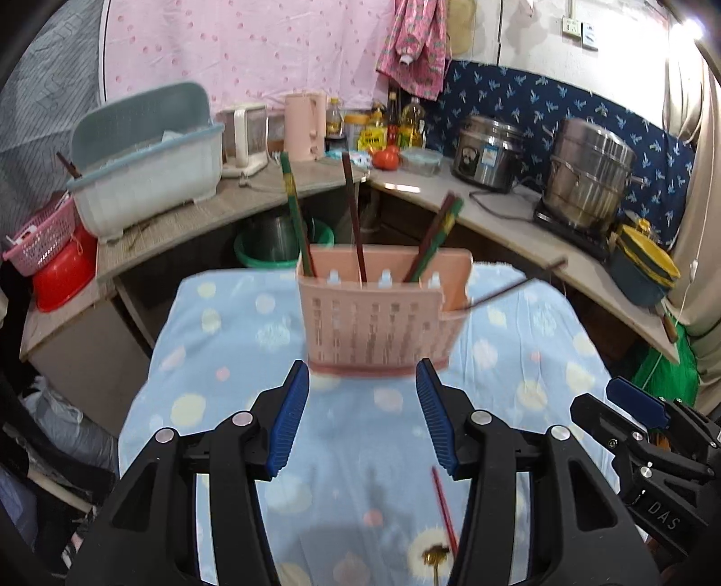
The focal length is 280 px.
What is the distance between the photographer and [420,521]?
20.4 centimetres

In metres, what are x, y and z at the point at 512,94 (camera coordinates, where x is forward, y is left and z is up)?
(0.804, -0.627, 0.823)

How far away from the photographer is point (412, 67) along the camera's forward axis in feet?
3.095

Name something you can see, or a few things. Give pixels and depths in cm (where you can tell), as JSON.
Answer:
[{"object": "green bucket", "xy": [280, 244], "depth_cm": 85.2}, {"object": "pink slotted utensil holder", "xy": [379, 325], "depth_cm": 28.1}, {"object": "small gold utensil", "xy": [435, 557]}, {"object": "pink kettle", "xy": [307, 126], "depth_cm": 78.6}, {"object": "steel steamer pot", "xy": [590, 176]}, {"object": "pale blue dish bin", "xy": [149, 171], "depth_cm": 42.1}]

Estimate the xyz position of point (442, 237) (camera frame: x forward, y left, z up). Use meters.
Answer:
(0.280, -0.085, 0.058)

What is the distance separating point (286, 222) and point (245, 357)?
575mm

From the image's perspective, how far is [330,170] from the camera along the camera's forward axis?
79.5 cm

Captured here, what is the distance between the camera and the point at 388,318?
10.78 inches

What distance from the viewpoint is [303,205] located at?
86.2 centimetres

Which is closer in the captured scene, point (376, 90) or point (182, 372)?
point (182, 372)

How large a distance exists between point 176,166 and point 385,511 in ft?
2.320

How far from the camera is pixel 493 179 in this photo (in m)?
0.853

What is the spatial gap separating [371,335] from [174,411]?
265 millimetres

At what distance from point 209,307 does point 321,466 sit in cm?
28.8

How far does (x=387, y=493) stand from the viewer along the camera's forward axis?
229 mm

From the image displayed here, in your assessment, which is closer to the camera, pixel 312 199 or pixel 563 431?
pixel 563 431

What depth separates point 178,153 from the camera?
45.2 cm

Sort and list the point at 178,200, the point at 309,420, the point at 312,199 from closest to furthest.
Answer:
the point at 309,420, the point at 178,200, the point at 312,199
